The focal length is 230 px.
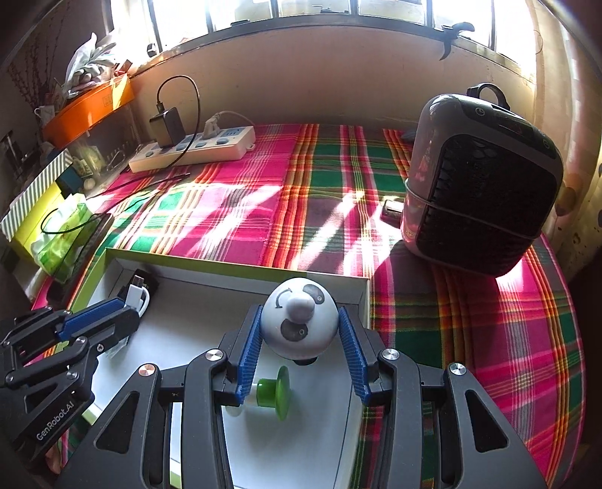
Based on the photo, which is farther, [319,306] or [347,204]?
[347,204]

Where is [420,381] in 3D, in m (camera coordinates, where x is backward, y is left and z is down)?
(-0.061, -0.041, 0.043)

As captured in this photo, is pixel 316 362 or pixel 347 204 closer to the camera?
pixel 316 362

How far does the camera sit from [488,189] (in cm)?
10.0

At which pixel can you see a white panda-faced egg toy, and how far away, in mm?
(299, 324), 105 mm

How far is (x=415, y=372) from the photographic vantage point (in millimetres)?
66

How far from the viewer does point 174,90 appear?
14.37 inches

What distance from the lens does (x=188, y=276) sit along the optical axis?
0.17 m

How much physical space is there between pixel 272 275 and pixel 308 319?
4.9 centimetres

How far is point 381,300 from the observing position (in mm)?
159

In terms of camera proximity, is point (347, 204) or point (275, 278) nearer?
point (275, 278)

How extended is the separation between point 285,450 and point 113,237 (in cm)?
30.2

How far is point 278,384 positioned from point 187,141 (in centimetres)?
38.4

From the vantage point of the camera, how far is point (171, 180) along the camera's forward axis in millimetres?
296

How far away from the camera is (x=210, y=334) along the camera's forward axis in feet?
0.49

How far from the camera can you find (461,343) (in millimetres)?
128

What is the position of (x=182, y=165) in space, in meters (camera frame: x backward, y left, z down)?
(-0.323, 0.189, -0.141)

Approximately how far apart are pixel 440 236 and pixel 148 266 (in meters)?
0.23
